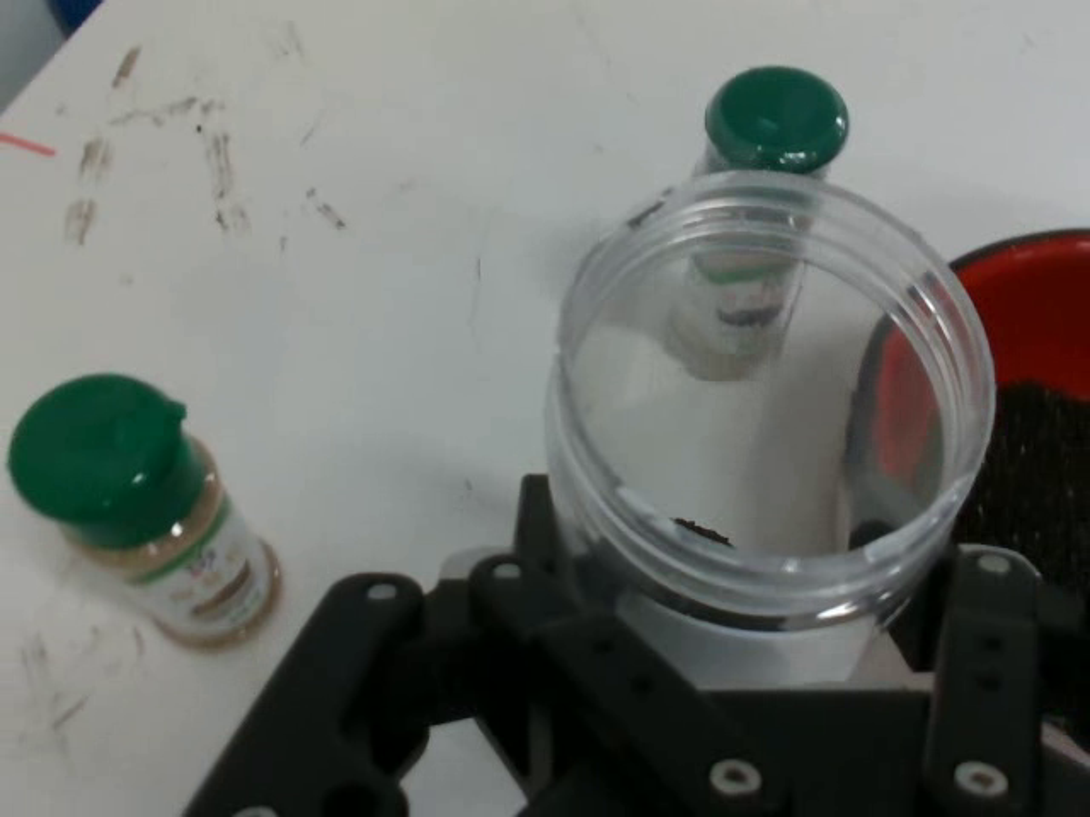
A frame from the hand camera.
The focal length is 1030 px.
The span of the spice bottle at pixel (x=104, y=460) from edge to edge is 3.6 centimetres.
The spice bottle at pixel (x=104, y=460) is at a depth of 22.3 centimetres.
